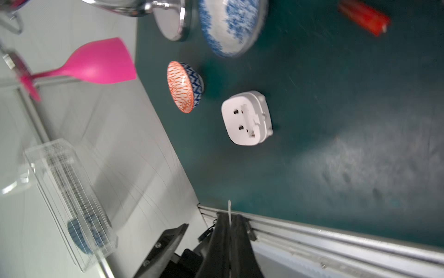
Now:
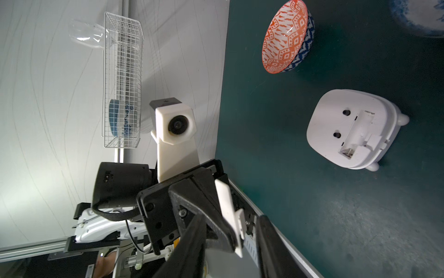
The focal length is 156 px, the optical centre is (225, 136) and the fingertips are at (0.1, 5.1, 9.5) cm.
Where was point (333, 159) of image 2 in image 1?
[249, 143]
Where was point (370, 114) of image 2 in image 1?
[245, 105]
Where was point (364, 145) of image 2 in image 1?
[255, 124]
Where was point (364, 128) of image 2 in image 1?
[248, 115]
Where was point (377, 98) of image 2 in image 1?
[240, 95]
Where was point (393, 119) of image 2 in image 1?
[257, 100]
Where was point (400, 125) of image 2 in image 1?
[263, 101]
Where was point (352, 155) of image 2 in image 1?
[254, 134]
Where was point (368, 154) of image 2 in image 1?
[259, 128]
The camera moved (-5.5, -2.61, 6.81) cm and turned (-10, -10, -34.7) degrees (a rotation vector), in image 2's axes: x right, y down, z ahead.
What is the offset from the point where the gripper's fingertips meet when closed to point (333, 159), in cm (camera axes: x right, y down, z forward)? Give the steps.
Same point in image 1: (249, 143)
Lens distortion: small
With the camera's turn undone = (249, 143) rotated by (10, 10, 34.7) degrees = (276, 138)
Shift in x = 276 - 333 = -57 px
Pixels from centre = 276 - 225 = 51 px
Depth = (focal length · move right - pixels from centre · move ahead) / shift = (156 · (-5.5) - 51 · 6.81) / (-57) = (-858 - 347.31) / (-57) = -1205.31 / (-57) = 21.1 cm
Right of the camera ≈ 14.6 cm
Down from the camera ≈ 2.9 cm
Offset = (right, down, depth) - fingertips = (14.6, 2.9, 21.1) - (0.1, 5.1, 9.5) = (14.5, -2.2, 11.6) cm
Between the fingers? no
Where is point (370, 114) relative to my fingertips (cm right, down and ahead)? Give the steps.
Same point in image 1: (245, 105)
Lens distortion: small
With the camera's turn undone = (245, 105) rotated by (10, 10, 34.7) degrees = (298, 102)
Shift in x = 298 - 370 = -72 px
Pixels from centre = 298 - 225 = 73 px
Depth = (focal length · move right - pixels from centre · move ahead) / shift = (156 · (-5.5) - 73 · 6.81) / (-72) = (-858 - 497.13) / (-72) = -1355.13 / (-72) = 18.8 cm
Right of the camera ≈ 17.5 cm
Down from the camera ≈ -2.4 cm
Offset = (right, down, depth) - fingertips = (17.5, -2.4, 18.8) - (0.1, 5.1, 9.5) = (17.4, -7.5, 9.3) cm
Between the fingers? no
